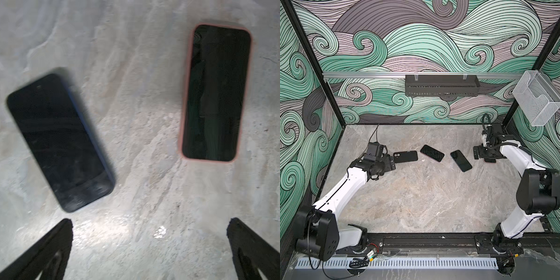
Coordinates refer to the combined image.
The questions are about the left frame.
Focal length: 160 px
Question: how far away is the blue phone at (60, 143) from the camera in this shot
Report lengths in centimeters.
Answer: Roughly 18 cm.

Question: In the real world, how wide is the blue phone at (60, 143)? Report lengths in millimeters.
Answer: Roughly 72 mm.

